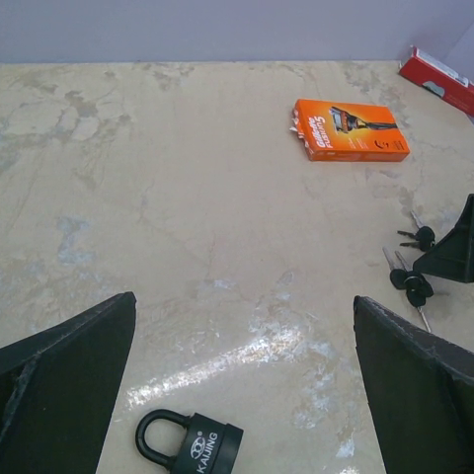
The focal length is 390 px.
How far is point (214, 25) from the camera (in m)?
0.553
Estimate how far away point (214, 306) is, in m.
0.414
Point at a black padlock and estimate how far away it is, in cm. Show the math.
Location: (208, 451)
Opposite edges: (135, 437), (237, 450)
Size in pixels = √((237 − 135)² + (450 − 437)²) = 103 px
Physical size ≈ 8.7 cm
Distance from the camera = focal length × physical size ÷ size in pixels = 390 × 8.7 ÷ 103 = 32.9 cm
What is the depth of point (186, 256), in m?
0.432
